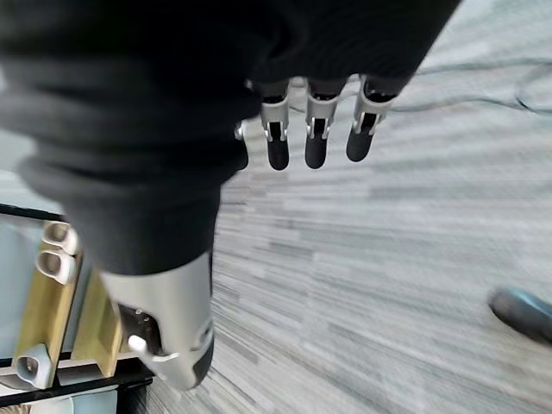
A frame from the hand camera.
spatial distance the surface at (x=457, y=100) to the surface at (x=305, y=317) - 25.7 inches
the surface at (x=305, y=317)/the surface at (x=379, y=380) closer to camera - the surface at (x=379, y=380)
the surface at (x=399, y=247)/the surface at (x=327, y=187) farther from lens - the surface at (x=327, y=187)
the surface at (x=116, y=260) observed depth - 2.0 inches
the surface at (x=229, y=300) depth - 39.8 inches
